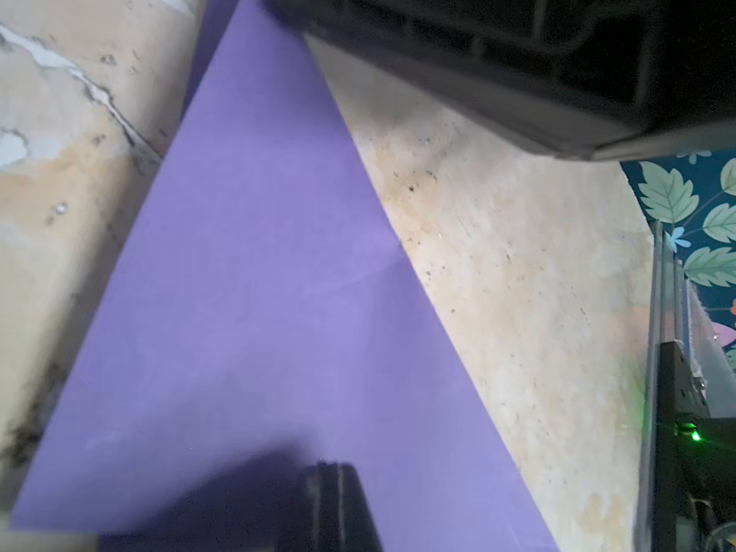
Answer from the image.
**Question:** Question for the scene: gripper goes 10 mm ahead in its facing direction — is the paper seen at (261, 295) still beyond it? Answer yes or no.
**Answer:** Yes.

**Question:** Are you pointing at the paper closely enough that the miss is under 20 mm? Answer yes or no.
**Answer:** No.

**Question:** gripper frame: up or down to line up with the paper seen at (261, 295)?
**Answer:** Up.

